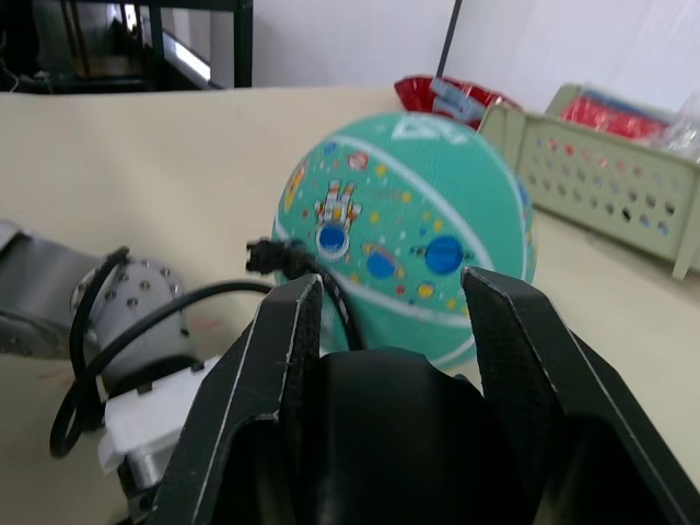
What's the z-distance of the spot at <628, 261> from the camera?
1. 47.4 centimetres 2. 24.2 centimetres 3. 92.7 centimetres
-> 1.
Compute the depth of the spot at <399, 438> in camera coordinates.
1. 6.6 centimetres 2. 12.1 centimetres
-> 1.
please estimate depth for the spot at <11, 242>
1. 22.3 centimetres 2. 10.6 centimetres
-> 1.
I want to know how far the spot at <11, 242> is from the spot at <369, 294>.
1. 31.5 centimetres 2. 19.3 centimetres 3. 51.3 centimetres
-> 2.
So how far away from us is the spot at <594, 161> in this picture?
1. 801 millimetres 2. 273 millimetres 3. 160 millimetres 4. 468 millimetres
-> 4.
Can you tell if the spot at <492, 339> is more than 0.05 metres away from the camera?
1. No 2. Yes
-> 2.
